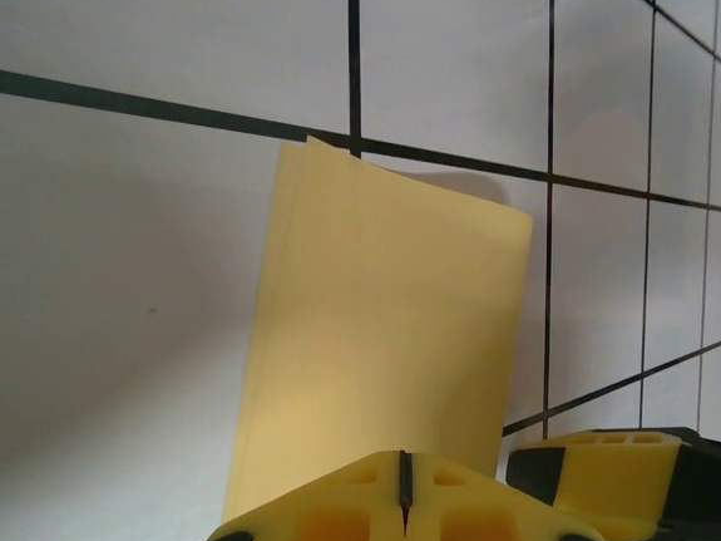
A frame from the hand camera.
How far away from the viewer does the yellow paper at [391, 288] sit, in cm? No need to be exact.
~15 centimetres
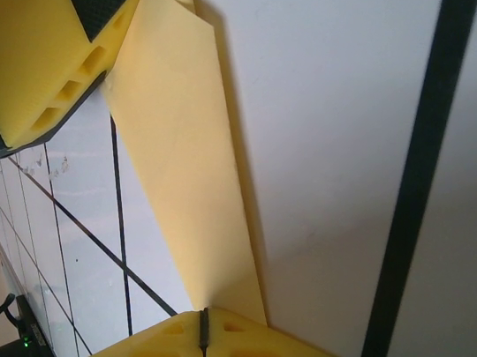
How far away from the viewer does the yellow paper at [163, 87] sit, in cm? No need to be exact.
~9 centimetres
